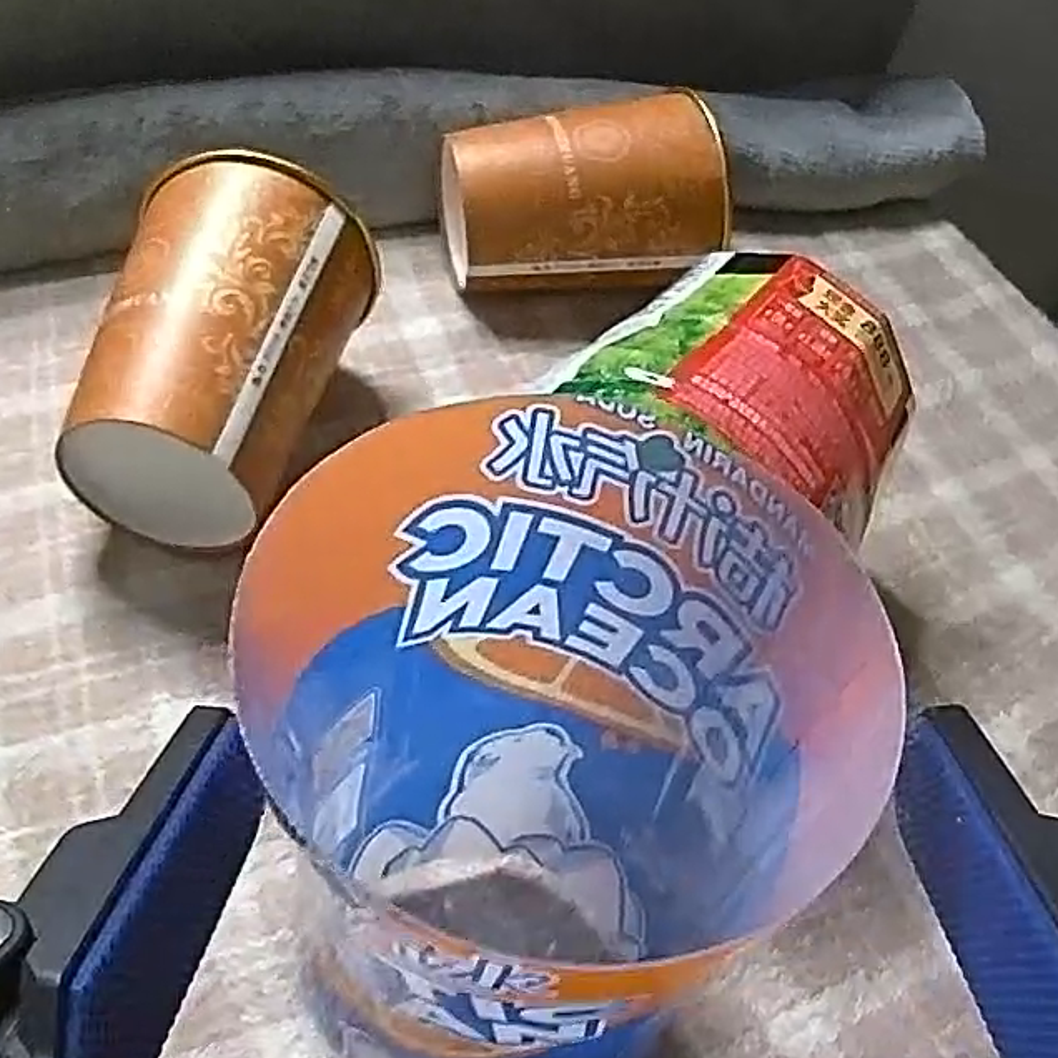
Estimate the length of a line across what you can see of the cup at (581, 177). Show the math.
Physical span ≈ 5.8 cm
Opposite edges: (570, 109), (601, 287)
Apparent span = √((601 - 570)² + (287 - 109)²) = 181 px
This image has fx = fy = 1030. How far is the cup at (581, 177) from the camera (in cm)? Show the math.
Distance from the camera = focal length · physical span / apparent span = 1030 · 5.8 / 181 = 33.0 cm
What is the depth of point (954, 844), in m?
0.098
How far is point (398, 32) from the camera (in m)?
0.351
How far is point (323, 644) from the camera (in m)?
0.105
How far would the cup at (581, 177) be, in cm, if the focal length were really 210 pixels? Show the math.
Distance from the camera = focal length · physical span / apparent span = 210 · 5.8 / 181 = 6.7 cm
